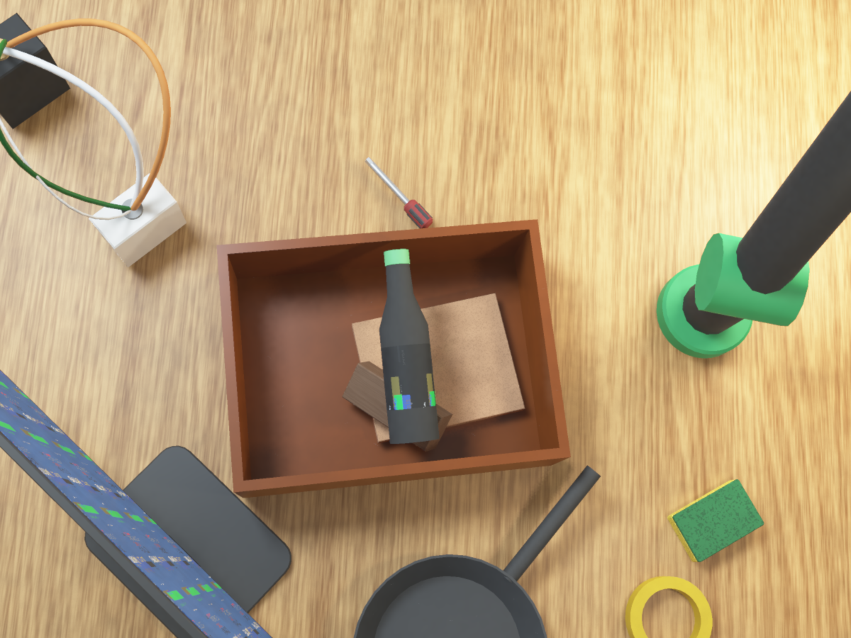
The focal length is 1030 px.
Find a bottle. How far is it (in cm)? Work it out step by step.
Location: (406, 358)
Edges: (395, 249), (414, 442)
Size in the image = sqrt((414 - 395)**2 + (442 - 249)**2) = 194 px
Real size ~ 23.1 cm
Depth = focal length * real size / size in the image = 1030 * 23.1 / 194 = 122.6 cm
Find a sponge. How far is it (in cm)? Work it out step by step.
Location: (715, 520)
Edges: (680, 541), (750, 500)
Size in the image = sqrt((750 - 680)**2 + (541 - 500)**2) = 81 px
Real size ~ 10.8 cm
Depth = focal length * real size / size in the image = 1030 * 10.8 / 81 = 137.3 cm
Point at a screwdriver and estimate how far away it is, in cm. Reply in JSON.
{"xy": [410, 205], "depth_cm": 139.2}
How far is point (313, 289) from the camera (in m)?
1.374
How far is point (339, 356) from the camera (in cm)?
135.7
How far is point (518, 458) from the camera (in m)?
1.227
